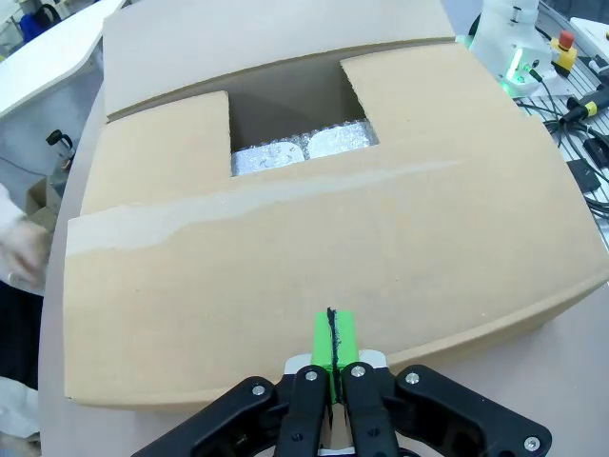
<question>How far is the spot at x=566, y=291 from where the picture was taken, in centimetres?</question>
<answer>Estimated at 15.1 centimetres.</answer>
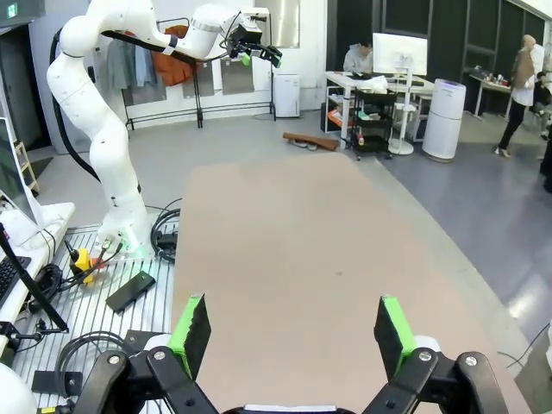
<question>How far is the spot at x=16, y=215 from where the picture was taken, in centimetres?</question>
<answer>Estimated at 98.7 centimetres.</answer>
